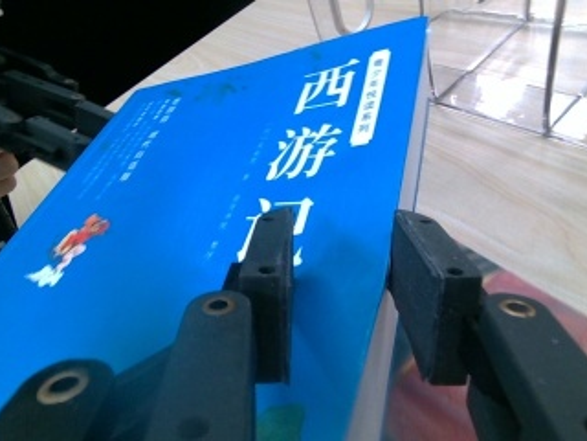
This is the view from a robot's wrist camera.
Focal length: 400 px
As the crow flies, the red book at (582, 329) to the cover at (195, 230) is 16.4 centimetres.
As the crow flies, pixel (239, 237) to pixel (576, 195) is 18.7 centimetres.
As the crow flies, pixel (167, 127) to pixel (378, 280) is 14.5 centimetres.
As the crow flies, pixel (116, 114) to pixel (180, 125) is 6.7 centimetres.
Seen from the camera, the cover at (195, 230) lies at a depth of 12.8 centimetres.
